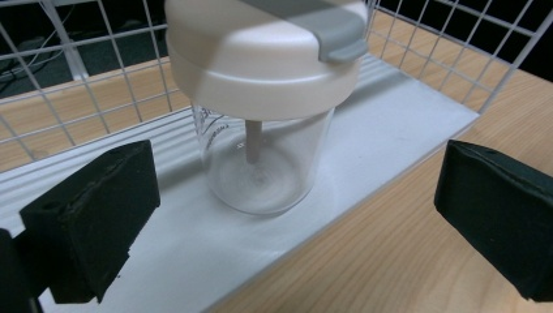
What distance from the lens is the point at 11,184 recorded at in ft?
0.587

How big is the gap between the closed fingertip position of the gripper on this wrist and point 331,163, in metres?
0.103

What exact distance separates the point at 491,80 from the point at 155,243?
1.320ft

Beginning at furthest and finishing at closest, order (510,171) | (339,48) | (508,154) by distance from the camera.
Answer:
(508,154)
(339,48)
(510,171)

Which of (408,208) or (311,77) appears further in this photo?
(408,208)

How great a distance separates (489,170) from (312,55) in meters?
0.057

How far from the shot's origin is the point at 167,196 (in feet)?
0.594

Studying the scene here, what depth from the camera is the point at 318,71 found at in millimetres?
93

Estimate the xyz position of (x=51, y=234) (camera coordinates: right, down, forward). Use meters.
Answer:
(-0.042, 0.014, 0.052)

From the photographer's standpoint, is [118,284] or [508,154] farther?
[508,154]

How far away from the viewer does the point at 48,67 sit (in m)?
1.459

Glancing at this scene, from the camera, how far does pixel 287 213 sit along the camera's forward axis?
0.178 m

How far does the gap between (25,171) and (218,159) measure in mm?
146

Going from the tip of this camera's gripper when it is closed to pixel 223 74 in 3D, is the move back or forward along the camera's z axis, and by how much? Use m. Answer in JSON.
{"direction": "back", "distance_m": 0.018}

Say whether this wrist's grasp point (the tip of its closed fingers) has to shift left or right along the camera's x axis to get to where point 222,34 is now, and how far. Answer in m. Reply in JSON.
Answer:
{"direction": "left", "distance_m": 0.027}

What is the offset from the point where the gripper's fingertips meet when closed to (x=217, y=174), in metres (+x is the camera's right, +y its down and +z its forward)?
(-0.042, 0.007, 0.041)

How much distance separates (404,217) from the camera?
0.655ft

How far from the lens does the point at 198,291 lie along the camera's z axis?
0.144 m

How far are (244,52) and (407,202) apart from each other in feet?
0.572

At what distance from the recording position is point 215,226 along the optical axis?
16.9 cm

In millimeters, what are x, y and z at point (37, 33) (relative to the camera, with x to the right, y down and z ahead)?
(-1406, -725, 1650)

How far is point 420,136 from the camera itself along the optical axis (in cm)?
23.7

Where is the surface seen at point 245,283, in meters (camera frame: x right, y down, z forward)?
(-0.017, 0.068, 0.151)

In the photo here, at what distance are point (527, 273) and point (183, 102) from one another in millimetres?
256

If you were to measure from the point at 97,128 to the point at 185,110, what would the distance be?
0.073 meters

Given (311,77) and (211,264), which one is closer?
(311,77)

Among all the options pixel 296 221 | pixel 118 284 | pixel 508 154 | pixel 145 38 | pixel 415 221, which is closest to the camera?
pixel 118 284
